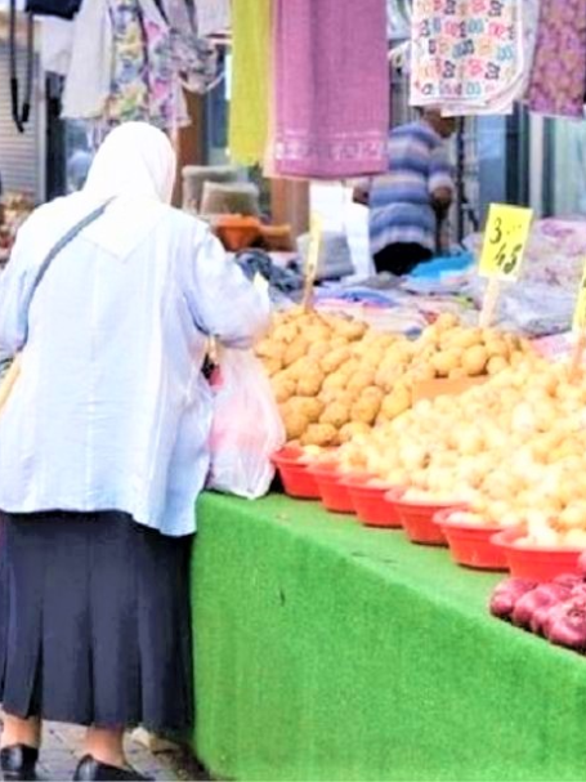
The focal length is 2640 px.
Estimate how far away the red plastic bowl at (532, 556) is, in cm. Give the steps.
Edges: (492, 540), (576, 568)
True size: about 18.0 cm
Apparent size = sqrt((576 - 492)^2 + (568 - 540)^2) = 89 px
Distance from the camera = focal length * true size / apparent size = 2640 * 18.0 / 89 = 533.9 cm
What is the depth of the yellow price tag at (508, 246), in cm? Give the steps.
Edges: (512, 205), (497, 278)
True size: about 21.5 cm
Apparent size = sqrt((512 - 497)^2 + (278 - 205)^2) = 75 px
Distance from the camera = focal length * true size / apparent size = 2640 * 21.5 / 75 = 756.8 cm
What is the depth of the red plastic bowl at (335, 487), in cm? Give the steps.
Edges: (323, 461), (340, 513)
True size: about 13.5 cm
Apparent size = sqrt((340 - 323)^2 + (513 - 461)^2) = 55 px
Distance from the camera = focal length * true size / apparent size = 2640 * 13.5 / 55 = 648.0 cm
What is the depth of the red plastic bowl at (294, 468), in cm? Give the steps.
Edges: (286, 444), (309, 500)
True size: about 15.7 cm
Apparent size = sqrt((309 - 286)^2 + (500 - 444)^2) = 61 px
Distance from the camera = focal length * true size / apparent size = 2640 * 15.7 / 61 = 679.5 cm
